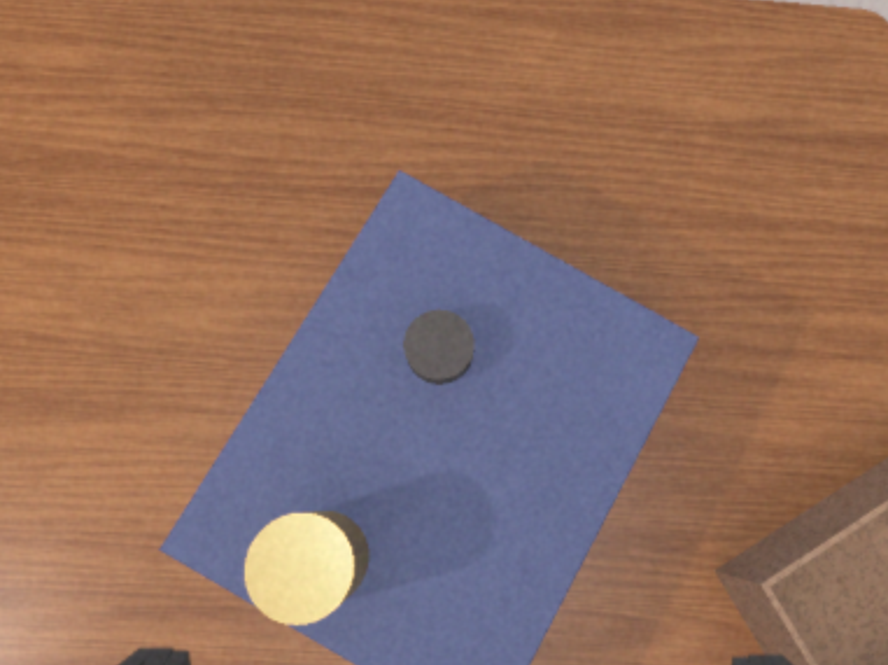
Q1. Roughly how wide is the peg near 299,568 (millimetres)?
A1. 24 mm

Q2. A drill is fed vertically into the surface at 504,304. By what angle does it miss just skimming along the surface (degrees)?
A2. 90 degrees

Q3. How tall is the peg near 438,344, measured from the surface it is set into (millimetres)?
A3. 12 mm

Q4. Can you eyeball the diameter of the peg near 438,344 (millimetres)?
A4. 18 mm

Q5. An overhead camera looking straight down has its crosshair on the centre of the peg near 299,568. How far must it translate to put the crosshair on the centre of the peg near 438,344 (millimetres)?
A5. 62 mm

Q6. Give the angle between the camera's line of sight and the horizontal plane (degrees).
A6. 80 degrees

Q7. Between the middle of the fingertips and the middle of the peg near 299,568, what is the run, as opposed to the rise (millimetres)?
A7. 37 mm

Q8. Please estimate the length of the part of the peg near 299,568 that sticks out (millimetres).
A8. 35 mm

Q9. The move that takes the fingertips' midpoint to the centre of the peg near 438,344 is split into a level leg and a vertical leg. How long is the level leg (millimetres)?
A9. 59 mm

